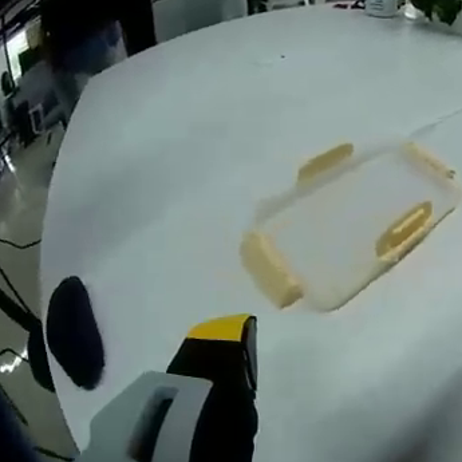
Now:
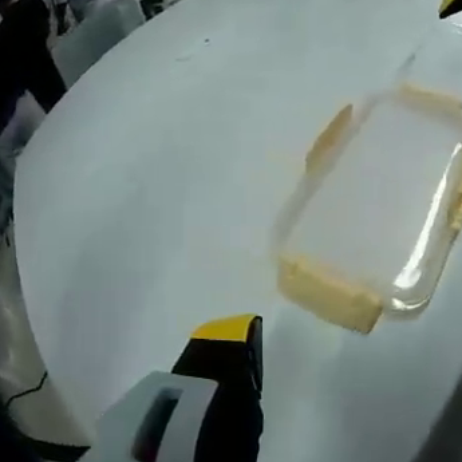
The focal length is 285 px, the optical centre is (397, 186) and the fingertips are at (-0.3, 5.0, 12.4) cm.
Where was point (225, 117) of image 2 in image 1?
[267, 122]
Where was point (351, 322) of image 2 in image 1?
[274, 295]
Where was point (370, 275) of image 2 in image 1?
[307, 273]
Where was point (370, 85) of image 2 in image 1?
[390, 135]
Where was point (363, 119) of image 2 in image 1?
[364, 160]
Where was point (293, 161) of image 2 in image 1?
[295, 173]
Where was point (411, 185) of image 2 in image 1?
[367, 221]
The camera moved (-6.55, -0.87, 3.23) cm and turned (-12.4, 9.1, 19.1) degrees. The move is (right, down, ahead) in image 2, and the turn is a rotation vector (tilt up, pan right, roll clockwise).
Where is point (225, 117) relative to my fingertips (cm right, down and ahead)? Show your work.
Match in image 1: (267, 122)
Lens distortion: too large to triangulate
Depth by eye ≈ 24.7 cm
Right of the camera ≈ -17.7 cm
Down from the camera ≈ -7.1 cm
From the fingertips = (right, down, depth) - fingertips = (-17.7, -7.1, 24.7) - (-0.3, 5.0, 12.4) = (-17.4, -12.1, 12.3) cm
Is that point where the fingertips would close? no
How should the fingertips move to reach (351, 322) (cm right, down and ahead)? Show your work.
Match in image 1: (274, 295)
Lens distortion: too large to triangulate
Depth by eye ≈ 14.8 cm
Right of the camera ≈ -2.6 cm
Down from the camera ≈ 7.7 cm
From the fingertips = (right, down, depth) - fingertips = (-2.6, 7.7, 14.8) - (-0.3, 5.0, 12.4) = (-2.3, 2.7, 2.4) cm
Is that point where the fingertips would close? no
